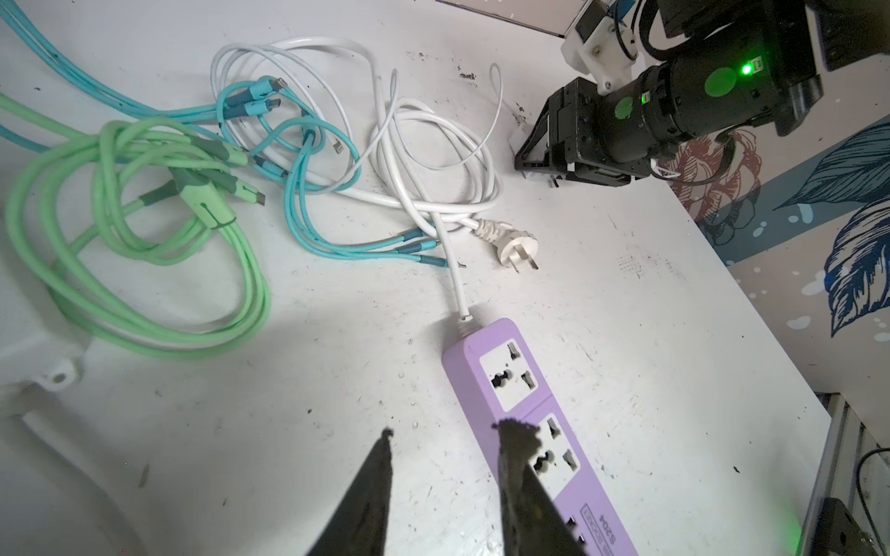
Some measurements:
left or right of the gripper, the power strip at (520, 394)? right
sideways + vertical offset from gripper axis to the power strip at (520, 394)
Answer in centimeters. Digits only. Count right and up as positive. (5, -7)
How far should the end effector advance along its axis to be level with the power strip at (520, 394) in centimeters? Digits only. 8
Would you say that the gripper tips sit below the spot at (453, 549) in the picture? no
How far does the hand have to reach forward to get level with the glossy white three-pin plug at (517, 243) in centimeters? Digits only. 18
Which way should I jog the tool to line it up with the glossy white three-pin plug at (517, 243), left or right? right
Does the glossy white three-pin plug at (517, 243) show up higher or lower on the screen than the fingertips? higher
